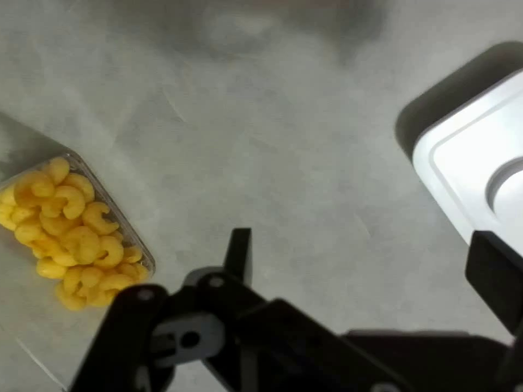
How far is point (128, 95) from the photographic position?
1.113 ft

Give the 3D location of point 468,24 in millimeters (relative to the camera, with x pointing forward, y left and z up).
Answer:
(261, -140, 116)

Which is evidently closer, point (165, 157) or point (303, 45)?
point (303, 45)

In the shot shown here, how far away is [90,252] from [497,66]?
362mm

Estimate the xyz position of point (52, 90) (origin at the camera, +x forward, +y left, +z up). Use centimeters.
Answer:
(35.1, 17.5, 8.9)

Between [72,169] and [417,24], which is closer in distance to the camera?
[417,24]

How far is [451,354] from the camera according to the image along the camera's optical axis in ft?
0.283

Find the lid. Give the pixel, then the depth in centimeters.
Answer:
(463, 157), 30.1 centimeters

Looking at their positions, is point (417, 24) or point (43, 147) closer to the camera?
point (417, 24)

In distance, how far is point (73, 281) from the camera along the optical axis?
389mm

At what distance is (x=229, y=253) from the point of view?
13.4 centimetres

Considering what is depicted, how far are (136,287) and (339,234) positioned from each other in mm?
271

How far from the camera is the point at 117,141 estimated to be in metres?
0.361

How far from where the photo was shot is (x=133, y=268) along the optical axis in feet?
1.293

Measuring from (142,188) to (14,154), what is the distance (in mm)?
123

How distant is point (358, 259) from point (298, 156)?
11.7 centimetres

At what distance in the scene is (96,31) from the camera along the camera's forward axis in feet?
1.050

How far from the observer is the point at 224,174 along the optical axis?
0.354 meters
